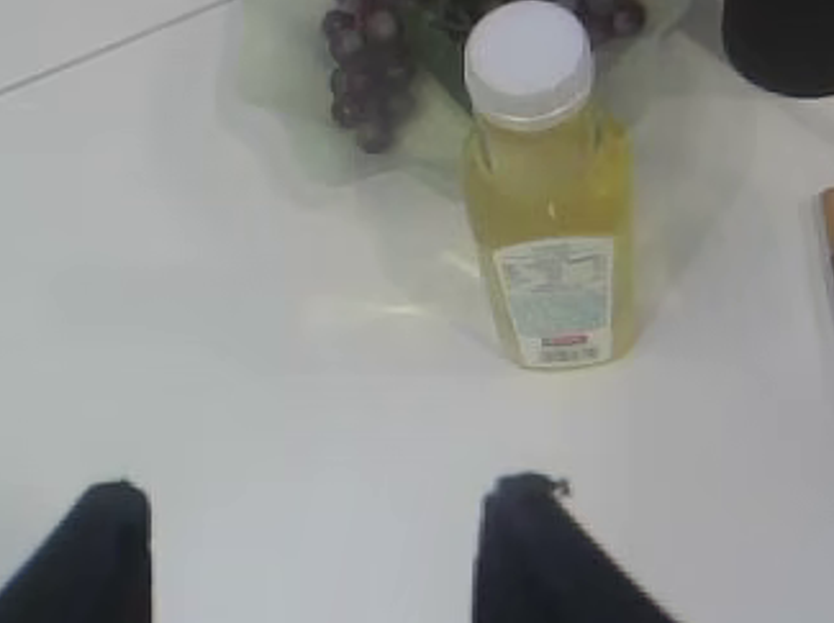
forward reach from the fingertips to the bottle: 31.6 cm
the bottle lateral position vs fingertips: right: 8.7 cm
